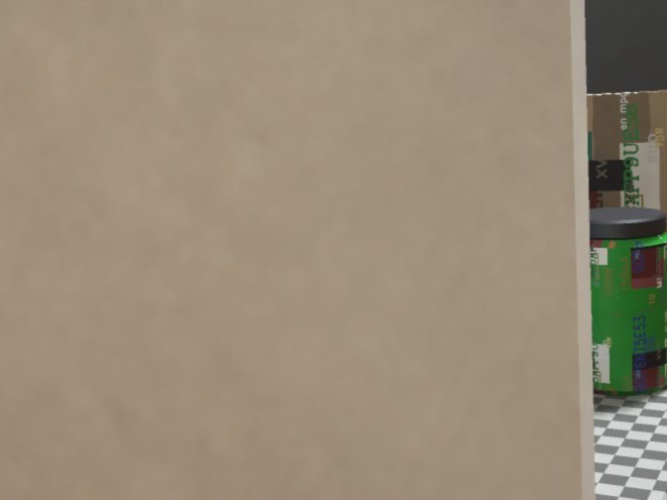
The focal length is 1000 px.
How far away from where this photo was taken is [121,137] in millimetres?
439

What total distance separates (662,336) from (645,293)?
0.040 metres

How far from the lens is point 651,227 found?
75.6cm

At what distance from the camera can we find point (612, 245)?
75.4cm

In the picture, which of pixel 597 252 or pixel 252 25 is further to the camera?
pixel 597 252

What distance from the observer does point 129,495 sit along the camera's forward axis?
1.563 feet

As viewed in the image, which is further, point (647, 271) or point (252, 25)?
point (647, 271)

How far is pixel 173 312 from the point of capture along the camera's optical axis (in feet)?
1.456

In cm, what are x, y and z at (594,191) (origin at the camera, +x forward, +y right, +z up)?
(148.6, 38.4, 8.6)

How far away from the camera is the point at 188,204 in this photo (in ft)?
1.409

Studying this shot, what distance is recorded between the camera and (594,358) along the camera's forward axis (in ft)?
2.544

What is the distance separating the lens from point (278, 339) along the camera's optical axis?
16.55 inches

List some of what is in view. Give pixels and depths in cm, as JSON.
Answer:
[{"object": "jar", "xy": [630, 301], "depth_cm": 75.7}]

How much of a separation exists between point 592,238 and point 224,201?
420mm

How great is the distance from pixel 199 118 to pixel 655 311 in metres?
0.468

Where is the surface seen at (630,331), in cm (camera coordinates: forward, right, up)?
(76.1, 22.4, -6.2)
